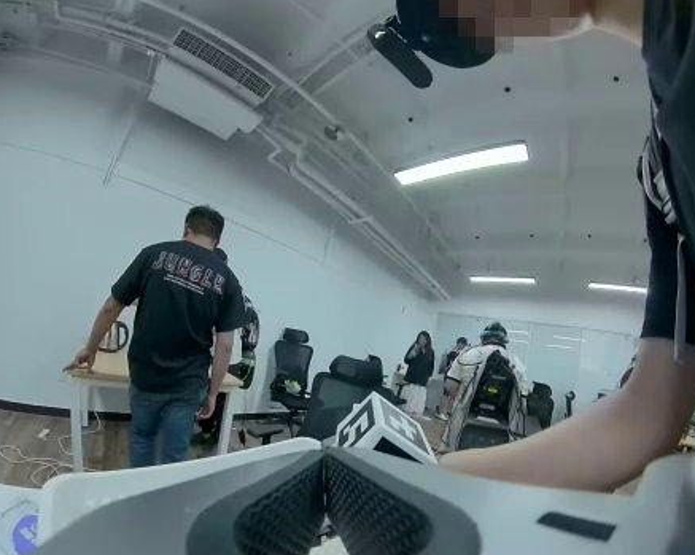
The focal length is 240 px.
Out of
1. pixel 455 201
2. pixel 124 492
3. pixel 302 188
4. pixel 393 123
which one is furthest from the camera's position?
pixel 455 201

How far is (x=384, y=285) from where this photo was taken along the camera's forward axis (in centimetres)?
456.8

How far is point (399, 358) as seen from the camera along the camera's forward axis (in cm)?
498.8

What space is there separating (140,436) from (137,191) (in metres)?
2.075

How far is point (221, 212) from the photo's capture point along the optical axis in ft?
7.814

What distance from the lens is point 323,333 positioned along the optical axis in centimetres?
335.4

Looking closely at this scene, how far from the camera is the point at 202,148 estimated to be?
223.0 cm

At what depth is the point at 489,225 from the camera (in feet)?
14.375

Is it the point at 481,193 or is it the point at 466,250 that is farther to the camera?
the point at 466,250

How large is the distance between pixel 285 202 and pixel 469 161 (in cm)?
210.1

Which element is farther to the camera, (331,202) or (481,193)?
(481,193)

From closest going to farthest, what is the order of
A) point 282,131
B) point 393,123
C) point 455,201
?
1. point 282,131
2. point 393,123
3. point 455,201

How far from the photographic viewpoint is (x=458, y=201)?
3.976 m

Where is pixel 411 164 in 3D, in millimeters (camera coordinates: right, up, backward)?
(909, 1628, -3398)

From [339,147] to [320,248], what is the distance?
4.409 ft

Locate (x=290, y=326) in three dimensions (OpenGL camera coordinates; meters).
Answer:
(-0.723, -0.613, -2.930)

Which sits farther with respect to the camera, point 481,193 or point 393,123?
point 481,193

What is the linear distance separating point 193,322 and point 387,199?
3735 millimetres

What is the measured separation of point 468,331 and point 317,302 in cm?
396.0

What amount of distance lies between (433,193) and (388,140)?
129.4cm

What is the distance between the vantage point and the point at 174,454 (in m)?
0.754

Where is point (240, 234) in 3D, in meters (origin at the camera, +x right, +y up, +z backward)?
(-1.156, 0.505, -2.535)

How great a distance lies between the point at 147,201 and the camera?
1.812 meters
